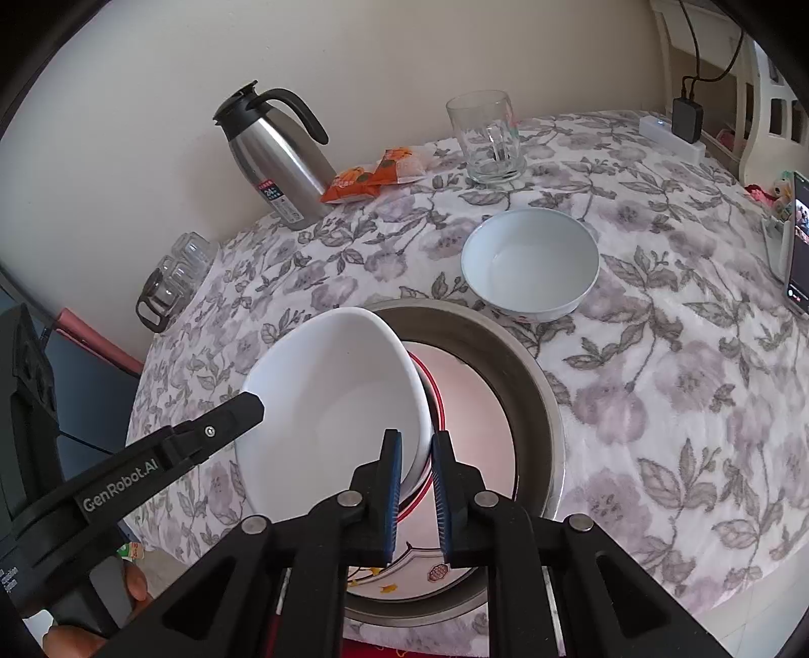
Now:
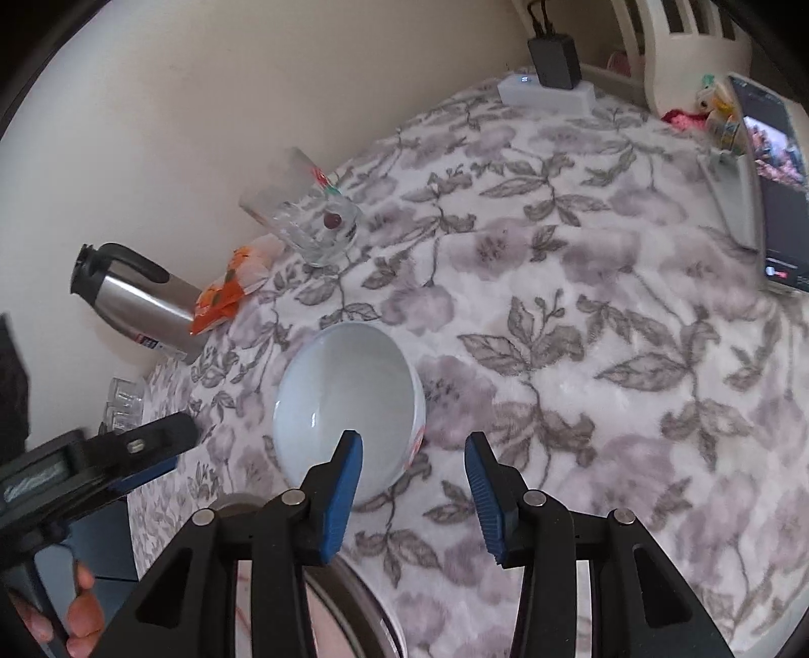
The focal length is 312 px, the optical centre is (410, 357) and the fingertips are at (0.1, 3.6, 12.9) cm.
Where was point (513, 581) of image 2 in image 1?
[625, 426]
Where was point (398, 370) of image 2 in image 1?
[587, 250]
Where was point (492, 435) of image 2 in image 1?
[621, 315]
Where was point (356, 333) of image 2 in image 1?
[554, 219]
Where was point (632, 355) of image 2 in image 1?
[704, 300]
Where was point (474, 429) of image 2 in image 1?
[609, 308]
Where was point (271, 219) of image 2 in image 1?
[462, 133]
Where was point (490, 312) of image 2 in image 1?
[622, 248]
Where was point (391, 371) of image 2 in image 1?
[579, 249]
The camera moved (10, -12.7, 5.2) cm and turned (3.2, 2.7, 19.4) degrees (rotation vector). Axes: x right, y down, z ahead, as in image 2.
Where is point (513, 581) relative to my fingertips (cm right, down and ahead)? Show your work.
Match in image 1: (625, 426)
Lens distortion: too large to triangulate
Depth by eye ≈ 14.2 cm
Right of the camera ≈ 6.2 cm
Down from the camera ≈ 13.3 cm
Offset = (right, down, depth) - fingertips = (6.2, 13.3, 14.2) - (0.1, 3.6, 12.9) = (6.1, 9.7, 1.3) cm
Between the fingers? no
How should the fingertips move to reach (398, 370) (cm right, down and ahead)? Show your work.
Match in image 1: (587, 250)
Lens distortion: too large to triangulate
Depth by eye ≈ 18.6 cm
Right of the camera = (x - centre x) * depth / focal length = (398 - 410) * 18.6 / 312 = -0.7 cm
Down from the camera = (y - centre y) * depth / focal length = (370 - 357) * 18.6 / 312 = 0.8 cm
Offset = (right, down, depth) - fingertips = (-0.7, 0.8, 18.6) - (0.1, 3.6, 12.9) = (-0.8, -2.8, 5.7) cm
Between the fingers? no
